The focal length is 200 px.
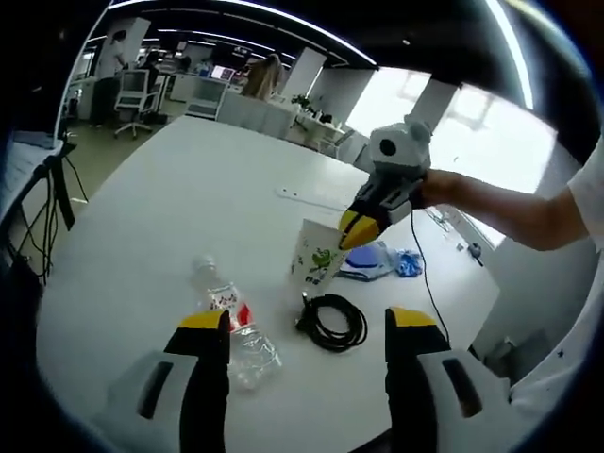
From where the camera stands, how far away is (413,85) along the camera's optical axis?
265.5 centimetres

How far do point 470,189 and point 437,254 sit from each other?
67.3cm

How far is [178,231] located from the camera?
291mm

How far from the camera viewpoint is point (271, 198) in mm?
504

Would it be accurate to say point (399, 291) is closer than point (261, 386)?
No

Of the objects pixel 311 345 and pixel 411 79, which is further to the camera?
pixel 411 79

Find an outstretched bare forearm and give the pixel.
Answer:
(510, 209)

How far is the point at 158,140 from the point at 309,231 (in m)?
0.629

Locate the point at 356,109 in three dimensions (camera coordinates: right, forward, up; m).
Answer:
(1.174, 4.113, 2.758)

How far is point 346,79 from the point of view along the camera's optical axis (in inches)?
177.78

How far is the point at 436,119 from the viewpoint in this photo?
225.9 centimetres

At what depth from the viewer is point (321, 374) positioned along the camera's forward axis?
0.704 feet

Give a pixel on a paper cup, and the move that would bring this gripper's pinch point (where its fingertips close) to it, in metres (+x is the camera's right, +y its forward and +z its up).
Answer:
(317, 253), offset (0.014, 0.106, 0.017)

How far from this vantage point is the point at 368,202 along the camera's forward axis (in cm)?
24.5

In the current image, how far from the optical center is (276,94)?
12.098 feet

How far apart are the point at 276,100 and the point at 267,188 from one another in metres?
4.157

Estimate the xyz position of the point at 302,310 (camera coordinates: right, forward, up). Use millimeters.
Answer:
(-8, 289, -134)

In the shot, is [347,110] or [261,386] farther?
[347,110]

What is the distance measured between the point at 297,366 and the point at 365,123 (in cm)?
452.2
